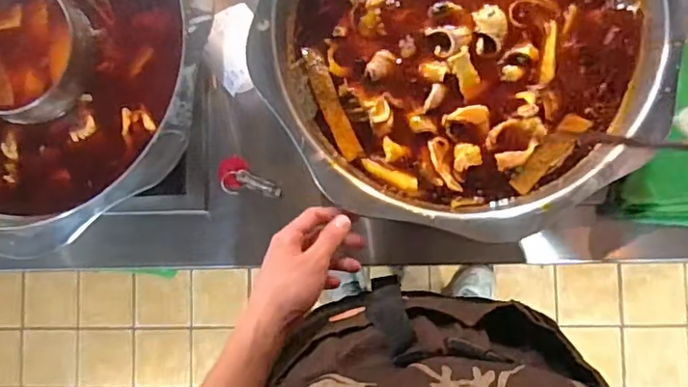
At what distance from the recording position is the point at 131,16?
0.619 m

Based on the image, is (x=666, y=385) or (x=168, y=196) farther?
(x=666, y=385)

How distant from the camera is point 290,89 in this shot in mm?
568

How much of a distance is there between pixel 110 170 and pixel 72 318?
104.6 cm

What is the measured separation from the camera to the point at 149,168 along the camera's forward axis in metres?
0.551

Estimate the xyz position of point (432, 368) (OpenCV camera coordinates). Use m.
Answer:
(0.052, 0.102, 0.336)

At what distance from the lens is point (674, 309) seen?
1391mm

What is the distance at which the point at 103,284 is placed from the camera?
146.8cm

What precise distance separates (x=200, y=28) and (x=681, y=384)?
1.398m

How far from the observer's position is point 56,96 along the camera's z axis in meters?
0.597

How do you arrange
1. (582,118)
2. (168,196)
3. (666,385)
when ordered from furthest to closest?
(666,385), (168,196), (582,118)

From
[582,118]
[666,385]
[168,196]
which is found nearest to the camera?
[582,118]

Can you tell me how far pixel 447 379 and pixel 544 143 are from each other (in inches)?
12.19

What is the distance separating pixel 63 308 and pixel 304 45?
121.5 centimetres

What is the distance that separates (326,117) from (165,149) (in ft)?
0.525

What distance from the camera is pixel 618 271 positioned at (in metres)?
1.398

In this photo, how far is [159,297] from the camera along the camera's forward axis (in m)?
1.473

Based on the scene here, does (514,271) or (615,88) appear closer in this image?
(615,88)

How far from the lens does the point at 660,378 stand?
4.527 feet

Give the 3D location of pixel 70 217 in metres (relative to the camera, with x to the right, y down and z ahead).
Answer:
(-0.267, 0.024, 0.561)

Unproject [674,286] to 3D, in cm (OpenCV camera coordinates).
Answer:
(80.3, 22.5, 139.2)

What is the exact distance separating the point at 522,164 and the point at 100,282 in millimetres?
1244

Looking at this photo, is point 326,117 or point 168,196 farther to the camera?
point 168,196
